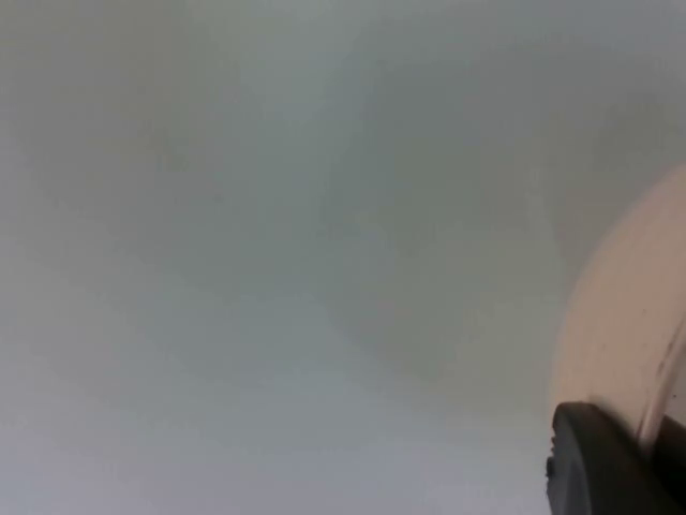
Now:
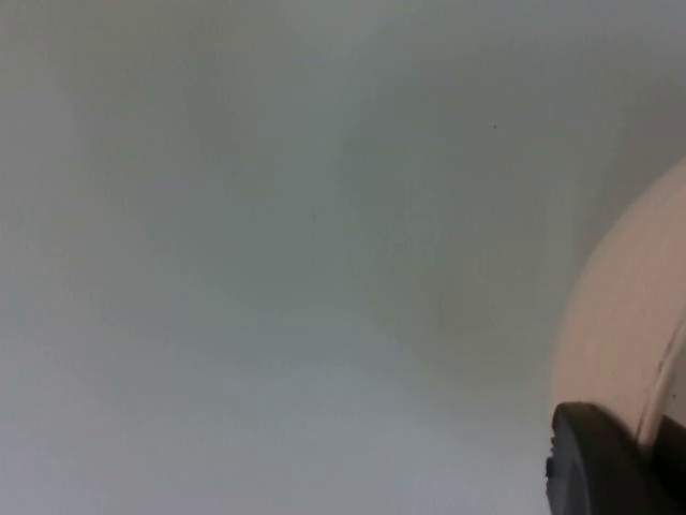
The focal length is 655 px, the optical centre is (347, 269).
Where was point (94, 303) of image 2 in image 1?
[19, 334]
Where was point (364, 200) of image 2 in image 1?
[278, 166]
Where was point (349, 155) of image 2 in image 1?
[251, 121]
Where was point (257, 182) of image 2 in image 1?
[159, 172]
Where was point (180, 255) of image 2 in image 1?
[96, 266]
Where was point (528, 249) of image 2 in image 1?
[462, 181]
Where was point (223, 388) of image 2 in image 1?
[175, 393]
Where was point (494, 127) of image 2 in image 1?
[398, 58]
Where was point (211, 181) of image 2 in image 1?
[110, 182]
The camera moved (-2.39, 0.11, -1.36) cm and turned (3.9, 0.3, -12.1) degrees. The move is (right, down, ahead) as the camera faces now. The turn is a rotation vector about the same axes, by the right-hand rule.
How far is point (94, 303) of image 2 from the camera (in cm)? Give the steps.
Same point in image 1: (19, 334)
Lens distortion: small
Corrected for the turn = (19, 334) rotated by (-3.9, -0.3, 12.1) degrees = (2, 308)
Disparity in x = 2 - 94 = -92 px
Pixels from centre = 2 - 347 = -345 px
Depth = (focal length * move right - pixels from centre * move ahead) / disparity = (655 * (-2.39) - (-345) * (-1.36)) / (-92) = (-1565.45 - 469.2) / (-92) = -2034.65 / (-92) = 22.1 cm
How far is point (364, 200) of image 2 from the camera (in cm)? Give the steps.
Same point in image 1: (278, 166)
Lens distortion: small
Corrected for the turn = (278, 166) rotated by (-3.9, -0.3, 12.1) degrees = (293, 199)
Disparity in x = 293 - 364 = -71 px
Pixels from centre = 293 - 347 = -54 px
Depth = (focal length * move right - pixels from centre * move ahead) / disparity = (655 * (-2.39) - (-54) * (-1.36)) / (-71) = (-1565.45 - 73.44) / (-71) = -1638.89 / (-71) = 23.1 cm
